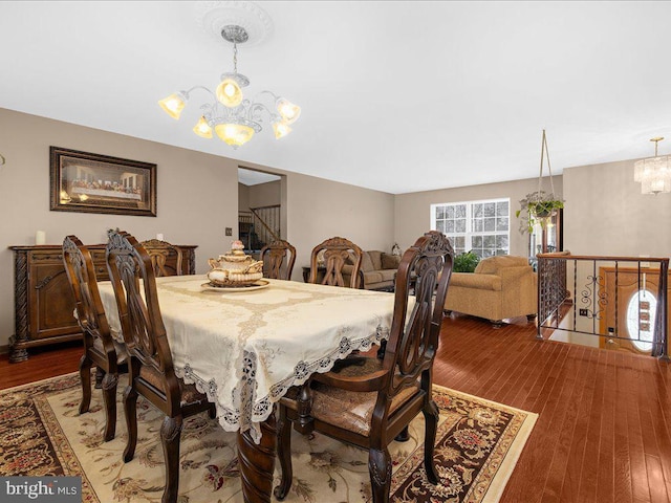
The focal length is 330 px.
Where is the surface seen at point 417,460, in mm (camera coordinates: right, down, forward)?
(399, 1014, 1588)

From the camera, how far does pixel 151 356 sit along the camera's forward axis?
1.28 meters

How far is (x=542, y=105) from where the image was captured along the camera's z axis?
10.3 feet

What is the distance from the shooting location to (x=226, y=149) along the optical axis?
455 centimetres

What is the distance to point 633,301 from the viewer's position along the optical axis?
511 cm

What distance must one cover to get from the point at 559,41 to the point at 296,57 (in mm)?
1771

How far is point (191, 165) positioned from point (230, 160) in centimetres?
62

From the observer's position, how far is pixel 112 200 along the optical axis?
3836mm

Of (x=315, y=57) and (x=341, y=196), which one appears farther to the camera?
(x=341, y=196)

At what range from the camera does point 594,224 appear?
5449 mm

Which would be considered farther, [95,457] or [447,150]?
[447,150]

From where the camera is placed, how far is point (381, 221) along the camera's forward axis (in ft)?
26.3

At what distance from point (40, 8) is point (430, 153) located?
4.23m

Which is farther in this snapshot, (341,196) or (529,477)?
(341,196)

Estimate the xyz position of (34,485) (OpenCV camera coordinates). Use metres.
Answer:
(-1.27, 0.99, 1.38)

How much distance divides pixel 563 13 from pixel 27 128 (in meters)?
4.61

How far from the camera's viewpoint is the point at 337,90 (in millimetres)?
2852

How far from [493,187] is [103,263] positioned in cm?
689

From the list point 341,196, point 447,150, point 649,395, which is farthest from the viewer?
point 341,196

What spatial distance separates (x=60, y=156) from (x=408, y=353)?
4131 mm

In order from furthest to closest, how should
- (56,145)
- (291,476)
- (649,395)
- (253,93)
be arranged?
(56,145), (253,93), (649,395), (291,476)

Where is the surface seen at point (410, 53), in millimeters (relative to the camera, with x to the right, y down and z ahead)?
(526, -1386, 2297)

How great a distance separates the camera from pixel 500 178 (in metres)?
6.47
